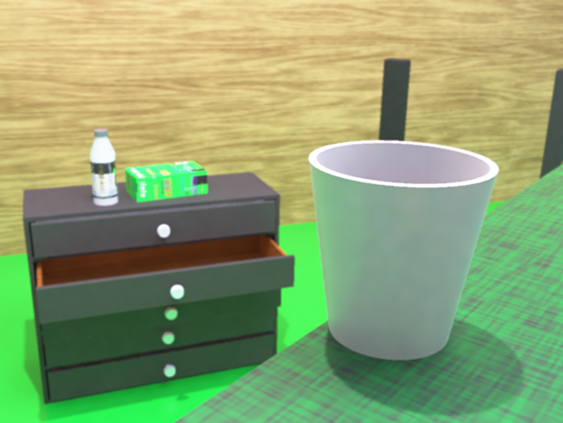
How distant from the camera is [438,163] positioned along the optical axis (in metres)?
0.32

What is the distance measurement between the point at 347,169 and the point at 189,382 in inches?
53.94

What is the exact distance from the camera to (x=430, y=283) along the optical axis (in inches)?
10.78

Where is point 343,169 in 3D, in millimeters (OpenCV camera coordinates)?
(32, -21, 324)

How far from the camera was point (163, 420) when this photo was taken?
1.45 meters

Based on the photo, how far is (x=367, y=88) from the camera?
2.66m

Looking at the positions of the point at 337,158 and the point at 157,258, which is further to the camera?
the point at 157,258

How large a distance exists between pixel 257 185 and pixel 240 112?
0.94 m

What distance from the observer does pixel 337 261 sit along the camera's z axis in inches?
11.20

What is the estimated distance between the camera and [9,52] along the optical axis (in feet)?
7.02

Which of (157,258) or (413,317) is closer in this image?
(413,317)

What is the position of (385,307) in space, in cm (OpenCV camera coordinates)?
(4.6, 4.2, 27.9)

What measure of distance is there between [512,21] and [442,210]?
285.7cm

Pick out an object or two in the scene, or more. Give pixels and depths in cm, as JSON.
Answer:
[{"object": "cup", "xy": [397, 241], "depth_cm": 26.3}]

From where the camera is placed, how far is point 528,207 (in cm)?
51.4

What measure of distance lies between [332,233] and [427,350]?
2.82 inches

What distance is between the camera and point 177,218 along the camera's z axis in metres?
1.46

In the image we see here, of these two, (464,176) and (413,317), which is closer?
(413,317)
